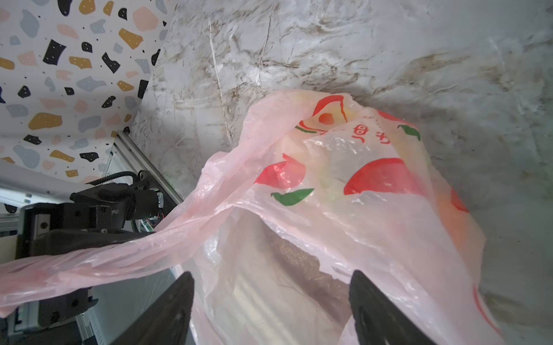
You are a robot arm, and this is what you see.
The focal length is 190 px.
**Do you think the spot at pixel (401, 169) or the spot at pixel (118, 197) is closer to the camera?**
spot at pixel (401, 169)

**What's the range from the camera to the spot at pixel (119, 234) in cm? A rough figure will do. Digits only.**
18

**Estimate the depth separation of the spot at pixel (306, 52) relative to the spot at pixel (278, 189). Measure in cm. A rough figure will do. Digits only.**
16

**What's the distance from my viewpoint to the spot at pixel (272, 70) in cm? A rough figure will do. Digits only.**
35

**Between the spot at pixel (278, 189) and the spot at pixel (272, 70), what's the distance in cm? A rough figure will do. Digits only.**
26

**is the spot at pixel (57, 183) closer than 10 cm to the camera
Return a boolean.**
False

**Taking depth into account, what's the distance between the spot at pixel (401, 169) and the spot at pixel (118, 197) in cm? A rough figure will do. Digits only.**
45

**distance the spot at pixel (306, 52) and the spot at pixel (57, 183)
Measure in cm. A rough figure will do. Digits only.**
49

